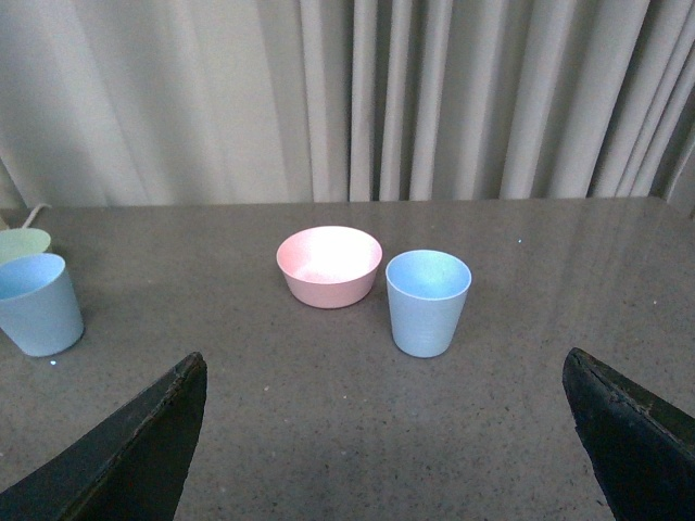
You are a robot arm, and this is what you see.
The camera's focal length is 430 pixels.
the surface at 90,119 camera range: 26 inches
the surface at 395,54 distance from viewpoint: 23 inches
pixel of the pink bowl: 328,264
the pale pleated curtain at 348,98 depth: 25 inches
